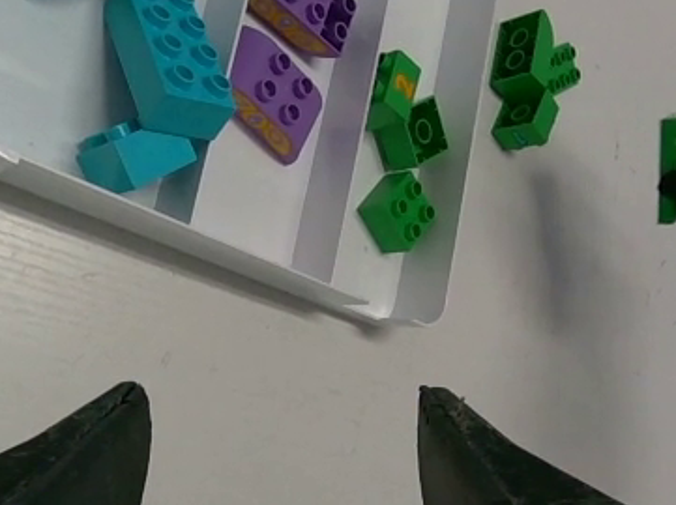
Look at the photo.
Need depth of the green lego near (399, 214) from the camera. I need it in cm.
Roughly 38.5 cm
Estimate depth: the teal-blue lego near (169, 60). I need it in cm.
Roughly 27.2 cm
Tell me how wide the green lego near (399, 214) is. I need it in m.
Roughly 0.036 m
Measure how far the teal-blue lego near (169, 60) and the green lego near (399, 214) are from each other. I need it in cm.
Roughly 15.6 cm
